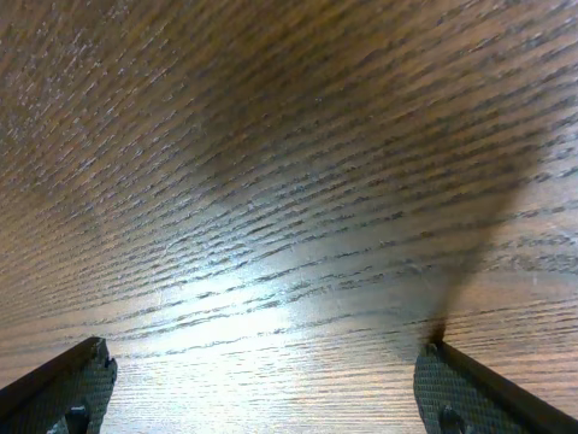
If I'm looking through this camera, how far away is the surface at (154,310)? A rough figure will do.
Around 5 in.
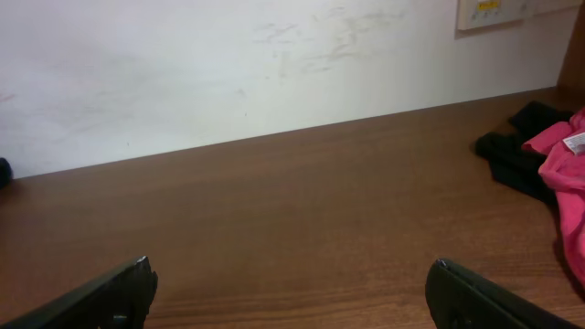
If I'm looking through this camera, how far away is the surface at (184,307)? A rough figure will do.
Around 12 in.
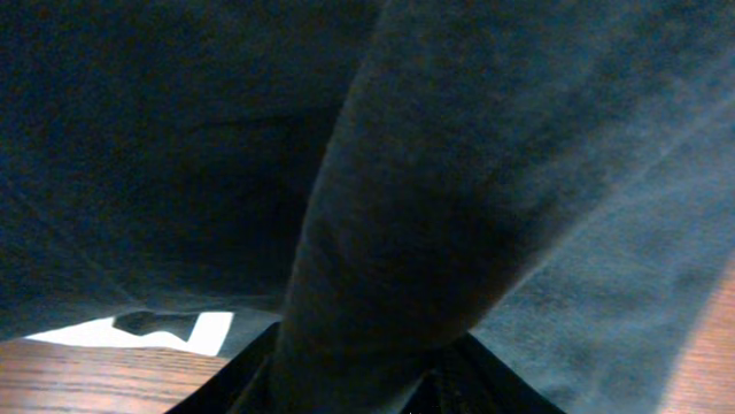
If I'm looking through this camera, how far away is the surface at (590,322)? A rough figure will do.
Around 6 in.
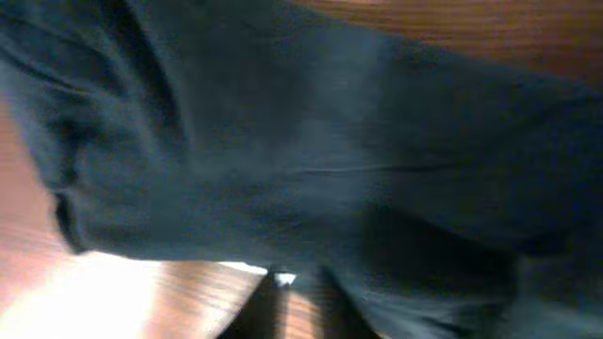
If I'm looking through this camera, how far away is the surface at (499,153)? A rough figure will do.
Around 6 in.
